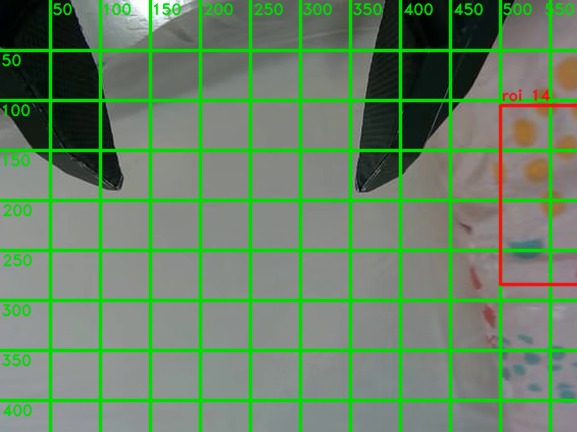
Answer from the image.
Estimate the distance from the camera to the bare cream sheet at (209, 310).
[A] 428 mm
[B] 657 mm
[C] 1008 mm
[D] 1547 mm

[A]

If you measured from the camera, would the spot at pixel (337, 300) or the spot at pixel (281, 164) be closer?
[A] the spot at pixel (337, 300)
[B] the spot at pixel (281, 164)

[B]

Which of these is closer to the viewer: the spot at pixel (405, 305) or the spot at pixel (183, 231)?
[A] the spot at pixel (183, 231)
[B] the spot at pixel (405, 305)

[A]

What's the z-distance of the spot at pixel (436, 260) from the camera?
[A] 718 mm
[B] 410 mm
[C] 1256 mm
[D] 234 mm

[B]

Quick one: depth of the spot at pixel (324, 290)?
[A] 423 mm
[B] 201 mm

[A]

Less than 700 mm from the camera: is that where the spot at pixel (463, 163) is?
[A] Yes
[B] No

[A]

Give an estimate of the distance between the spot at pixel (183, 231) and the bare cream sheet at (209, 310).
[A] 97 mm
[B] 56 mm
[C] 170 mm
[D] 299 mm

[A]

